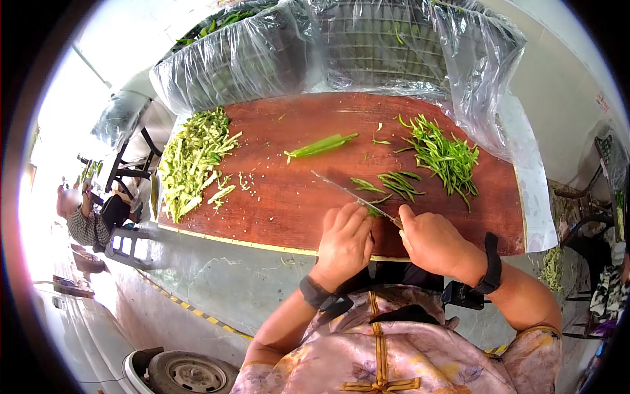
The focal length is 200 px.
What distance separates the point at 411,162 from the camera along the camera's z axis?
1.271 ft

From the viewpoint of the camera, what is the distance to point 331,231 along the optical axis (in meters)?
0.330

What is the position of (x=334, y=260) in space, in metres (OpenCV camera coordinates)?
(0.002, 0.083, 0.319)

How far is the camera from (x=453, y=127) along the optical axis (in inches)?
15.51

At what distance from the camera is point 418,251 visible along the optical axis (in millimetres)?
237

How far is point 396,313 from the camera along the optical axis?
33.2cm

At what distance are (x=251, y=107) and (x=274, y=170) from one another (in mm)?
237

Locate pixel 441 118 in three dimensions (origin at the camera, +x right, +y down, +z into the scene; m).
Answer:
(0.266, -0.220, 0.406)

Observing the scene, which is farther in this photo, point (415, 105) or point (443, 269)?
point (415, 105)

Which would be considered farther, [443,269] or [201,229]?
[201,229]

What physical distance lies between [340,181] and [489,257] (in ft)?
0.969

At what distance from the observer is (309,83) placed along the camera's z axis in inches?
18.35

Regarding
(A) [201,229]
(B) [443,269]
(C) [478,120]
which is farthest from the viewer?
(A) [201,229]

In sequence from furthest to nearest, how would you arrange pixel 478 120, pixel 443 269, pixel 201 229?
pixel 201 229
pixel 478 120
pixel 443 269

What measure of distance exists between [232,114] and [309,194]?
1.186 ft

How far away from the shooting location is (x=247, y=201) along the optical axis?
0.409 metres

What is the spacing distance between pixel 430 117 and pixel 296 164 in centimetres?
33.4

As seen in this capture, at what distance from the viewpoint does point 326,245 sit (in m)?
0.338

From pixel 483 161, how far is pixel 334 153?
35.0cm

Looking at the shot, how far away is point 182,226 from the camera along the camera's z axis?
415 millimetres

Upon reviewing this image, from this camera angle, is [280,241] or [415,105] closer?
[280,241]

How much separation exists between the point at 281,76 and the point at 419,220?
1.507 feet

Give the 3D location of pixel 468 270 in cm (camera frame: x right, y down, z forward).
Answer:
(16.0, 7.3, 19.1)
